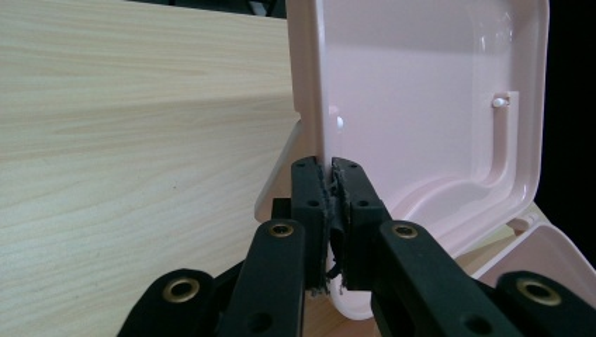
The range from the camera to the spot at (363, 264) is 82 mm.
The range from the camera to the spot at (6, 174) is 208 mm.
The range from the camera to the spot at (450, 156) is 232 mm.
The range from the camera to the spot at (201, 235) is 242 mm.
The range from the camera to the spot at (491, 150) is 254 mm.
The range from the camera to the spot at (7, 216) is 196 mm.
